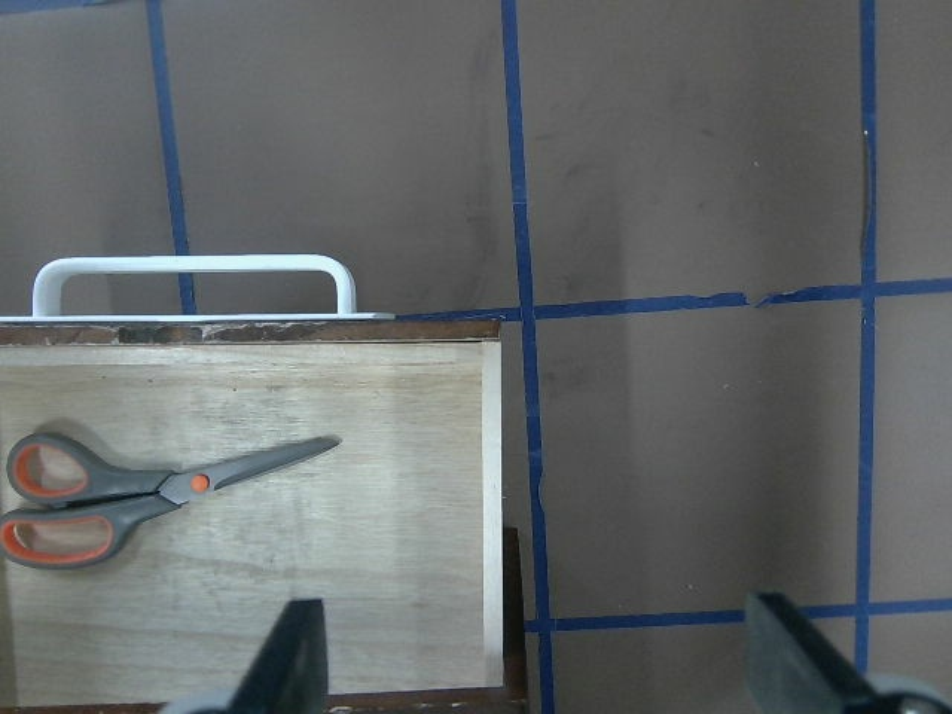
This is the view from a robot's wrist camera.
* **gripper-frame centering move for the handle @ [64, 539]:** left 0.253m, then down 0.069m
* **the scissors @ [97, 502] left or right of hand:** left
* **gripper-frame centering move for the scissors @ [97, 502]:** left 0.230m, then down 0.045m
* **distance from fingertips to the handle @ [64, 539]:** 0.350m
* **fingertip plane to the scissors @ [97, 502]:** 0.228m
